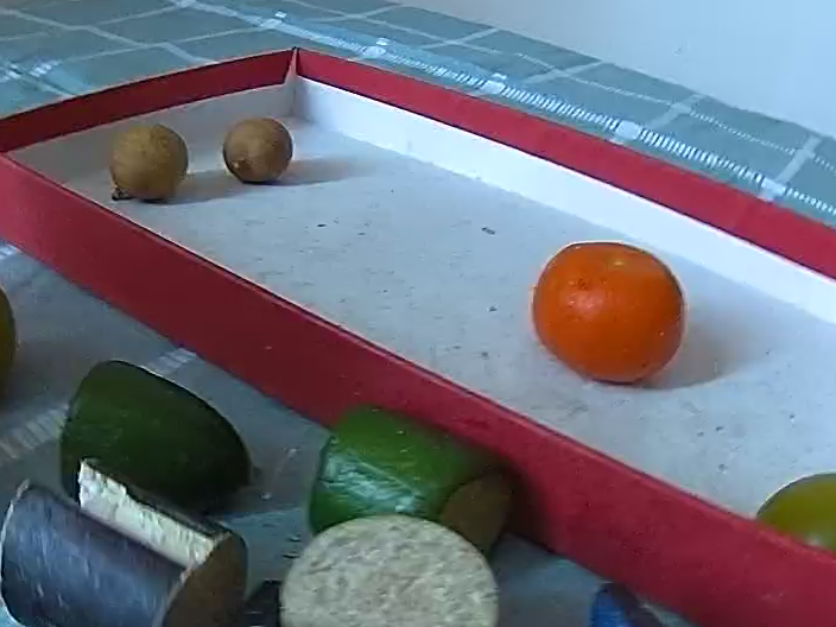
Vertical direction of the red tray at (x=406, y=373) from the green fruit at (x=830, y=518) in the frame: up
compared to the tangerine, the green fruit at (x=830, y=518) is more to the right in this shot.
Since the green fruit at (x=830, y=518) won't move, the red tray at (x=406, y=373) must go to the right in the image to meet it.
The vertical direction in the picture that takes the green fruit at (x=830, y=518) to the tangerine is up.
